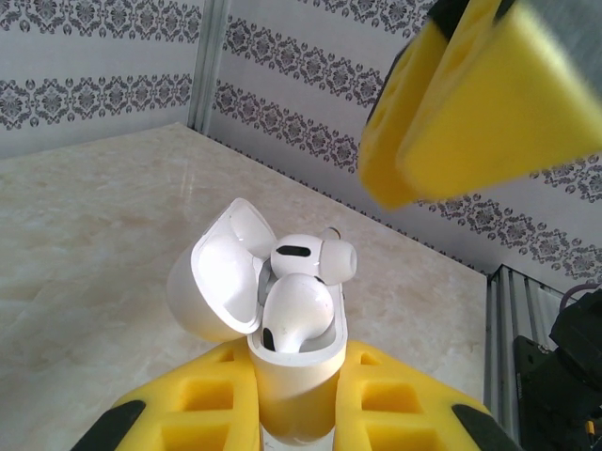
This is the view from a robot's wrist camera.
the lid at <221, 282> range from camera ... 7.9 cm
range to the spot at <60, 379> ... 30.1 cm
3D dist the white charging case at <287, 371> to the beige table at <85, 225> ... 47.2 cm
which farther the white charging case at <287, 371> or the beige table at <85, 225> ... the beige table
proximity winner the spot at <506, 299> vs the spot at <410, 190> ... the spot at <410, 190>
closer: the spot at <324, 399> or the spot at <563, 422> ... the spot at <324, 399>
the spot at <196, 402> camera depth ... 7.1 cm
